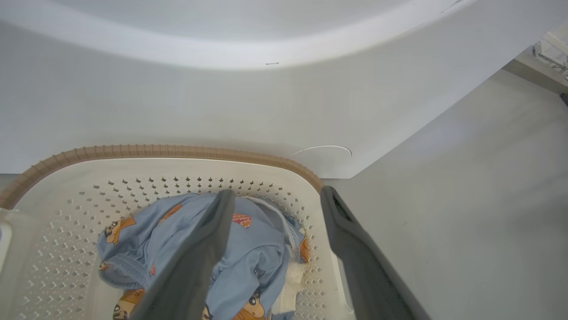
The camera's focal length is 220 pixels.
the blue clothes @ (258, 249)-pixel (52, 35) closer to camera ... pixel (52, 35)
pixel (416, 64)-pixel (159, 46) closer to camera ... pixel (159, 46)
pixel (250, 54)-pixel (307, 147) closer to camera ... pixel (250, 54)
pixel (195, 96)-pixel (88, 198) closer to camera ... pixel (195, 96)
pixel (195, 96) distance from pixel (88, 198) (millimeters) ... 155
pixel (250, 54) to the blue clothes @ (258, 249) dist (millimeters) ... 168
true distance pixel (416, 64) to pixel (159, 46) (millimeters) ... 190
